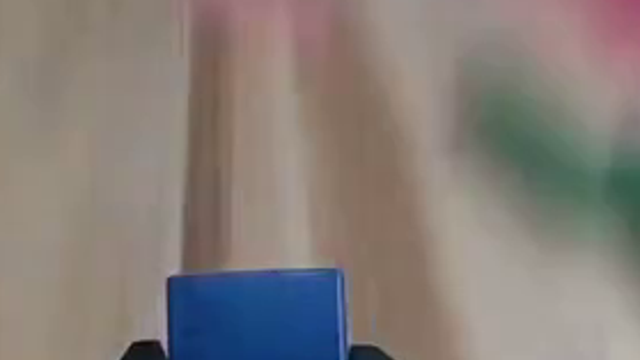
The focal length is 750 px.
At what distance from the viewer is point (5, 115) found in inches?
9.62

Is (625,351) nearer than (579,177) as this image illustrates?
Yes

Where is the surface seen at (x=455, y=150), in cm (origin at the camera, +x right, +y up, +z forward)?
(4.6, 1.0, 27.0)

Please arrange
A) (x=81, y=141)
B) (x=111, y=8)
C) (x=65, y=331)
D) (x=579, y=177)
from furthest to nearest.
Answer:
1. (x=111, y=8)
2. (x=579, y=177)
3. (x=81, y=141)
4. (x=65, y=331)

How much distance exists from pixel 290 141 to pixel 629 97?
0.138m

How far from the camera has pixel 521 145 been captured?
0.912ft

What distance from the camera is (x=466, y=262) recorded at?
0.235 metres

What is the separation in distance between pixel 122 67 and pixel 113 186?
5.9 cm

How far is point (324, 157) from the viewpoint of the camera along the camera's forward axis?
256 millimetres

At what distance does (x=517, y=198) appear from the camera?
0.849 feet

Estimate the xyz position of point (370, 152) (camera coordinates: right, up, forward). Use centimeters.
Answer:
(1.6, 0.9, 26.2)

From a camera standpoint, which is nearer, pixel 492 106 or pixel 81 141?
pixel 81 141

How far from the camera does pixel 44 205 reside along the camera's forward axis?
0.221 m

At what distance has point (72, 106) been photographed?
0.829ft

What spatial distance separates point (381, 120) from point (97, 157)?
0.101 metres

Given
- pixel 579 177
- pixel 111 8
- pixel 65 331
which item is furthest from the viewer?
pixel 111 8

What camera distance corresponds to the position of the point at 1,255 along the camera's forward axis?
8.08 inches

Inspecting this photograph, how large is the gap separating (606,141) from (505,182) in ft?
0.162

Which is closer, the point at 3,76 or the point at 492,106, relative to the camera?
the point at 3,76

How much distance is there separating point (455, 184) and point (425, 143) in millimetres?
21

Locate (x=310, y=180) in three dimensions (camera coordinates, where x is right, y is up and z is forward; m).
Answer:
(-0.004, 0.000, 0.248)

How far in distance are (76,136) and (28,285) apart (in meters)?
0.062

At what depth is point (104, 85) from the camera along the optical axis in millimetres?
263
